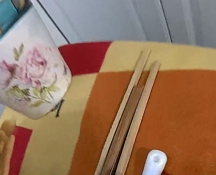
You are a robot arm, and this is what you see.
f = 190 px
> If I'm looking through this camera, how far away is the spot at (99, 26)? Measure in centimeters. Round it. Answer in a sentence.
Relative to the camera, the spot at (99, 26) sits at a depth of 66 centimeters.
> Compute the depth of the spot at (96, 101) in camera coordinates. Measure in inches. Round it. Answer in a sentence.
Relative to the camera, the spot at (96, 101) sits at a depth of 8 inches.
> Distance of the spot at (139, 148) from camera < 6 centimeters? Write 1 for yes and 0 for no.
0
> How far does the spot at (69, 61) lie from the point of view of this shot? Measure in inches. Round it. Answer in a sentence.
The distance from the camera to the spot at (69, 61) is 11 inches.
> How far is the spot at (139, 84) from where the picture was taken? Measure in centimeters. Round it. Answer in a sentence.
The estimated depth of the spot at (139, 84) from the camera is 19 centimeters.
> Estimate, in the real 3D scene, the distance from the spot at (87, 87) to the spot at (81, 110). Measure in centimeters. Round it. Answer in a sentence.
As the crow flies, the spot at (87, 87) to the spot at (81, 110) is 3 centimeters.
